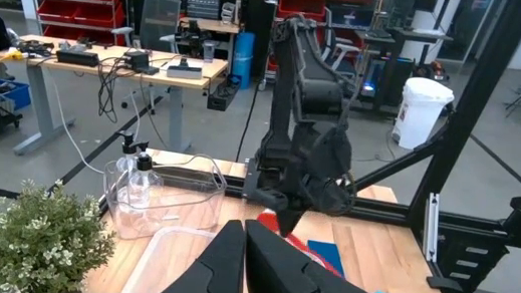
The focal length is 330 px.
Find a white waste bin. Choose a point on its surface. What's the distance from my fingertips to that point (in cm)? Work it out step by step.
Where the fingertips would meet: pixel (245, 237), depth ≈ 11.0 cm
White waste bin: pixel (428, 95), depth ≈ 290.3 cm
Ahead = object depth − fingertip depth = 290.3 − 11.0 = 279.3 cm
Right of the fingertips ≈ 190.9 cm
Down from the fingertips ≈ -78.4 cm
Distance = √(ahead² + right² + down²) = √(279.3² + 190.9² + (-78.4)²) = 347.3 cm
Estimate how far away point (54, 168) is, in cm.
248.3
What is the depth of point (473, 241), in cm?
76.5
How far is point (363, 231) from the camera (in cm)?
77.0
